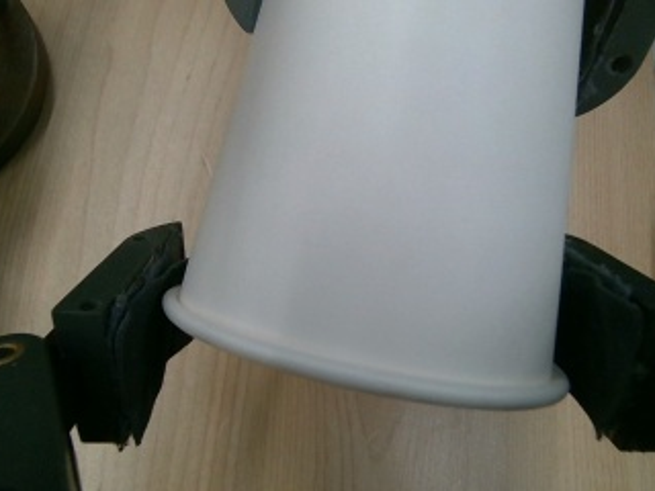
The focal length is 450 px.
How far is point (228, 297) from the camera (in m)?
0.069
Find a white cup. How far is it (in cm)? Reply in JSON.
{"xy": [373, 279], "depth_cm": 6.2}
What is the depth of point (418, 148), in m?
0.062
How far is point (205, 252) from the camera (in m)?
0.075
